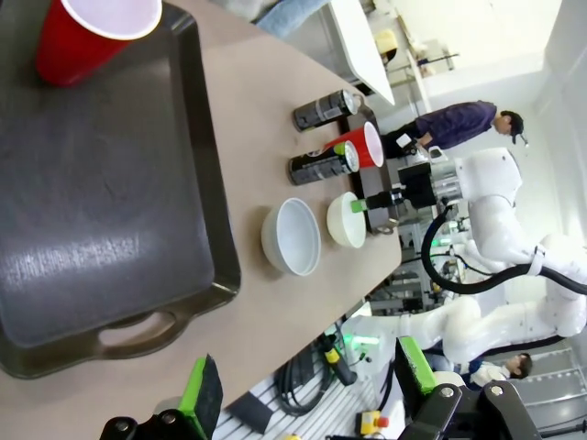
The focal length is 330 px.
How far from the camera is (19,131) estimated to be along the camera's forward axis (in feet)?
0.669

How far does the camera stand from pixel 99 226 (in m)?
0.268

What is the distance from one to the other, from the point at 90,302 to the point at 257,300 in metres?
0.239

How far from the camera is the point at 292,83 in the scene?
0.645m

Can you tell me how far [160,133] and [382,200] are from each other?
43.5 cm

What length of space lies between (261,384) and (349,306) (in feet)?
0.820

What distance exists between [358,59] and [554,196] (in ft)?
11.703

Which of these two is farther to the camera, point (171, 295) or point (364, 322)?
point (364, 322)

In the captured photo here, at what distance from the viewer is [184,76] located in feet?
1.259

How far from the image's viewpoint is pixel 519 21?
275.2 centimetres

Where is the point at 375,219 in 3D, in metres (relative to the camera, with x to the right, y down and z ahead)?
(0.230, -0.016, 0.913)

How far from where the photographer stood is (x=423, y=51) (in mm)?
3576

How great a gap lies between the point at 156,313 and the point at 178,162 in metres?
0.171

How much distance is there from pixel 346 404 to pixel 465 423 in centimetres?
94.1

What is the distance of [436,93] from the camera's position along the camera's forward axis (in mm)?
3491

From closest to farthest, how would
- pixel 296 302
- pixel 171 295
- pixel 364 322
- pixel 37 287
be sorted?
pixel 37 287
pixel 171 295
pixel 296 302
pixel 364 322

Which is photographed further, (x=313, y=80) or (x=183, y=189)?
(x=313, y=80)

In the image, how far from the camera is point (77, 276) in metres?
0.242

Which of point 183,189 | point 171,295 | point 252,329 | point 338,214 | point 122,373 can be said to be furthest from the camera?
point 338,214

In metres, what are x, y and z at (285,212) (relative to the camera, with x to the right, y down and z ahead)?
(-0.011, -0.019, 0.499)

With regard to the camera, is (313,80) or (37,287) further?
(313,80)

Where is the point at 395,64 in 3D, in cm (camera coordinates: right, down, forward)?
(128.6, -201.5, 371.4)

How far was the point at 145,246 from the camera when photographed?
1.018 feet
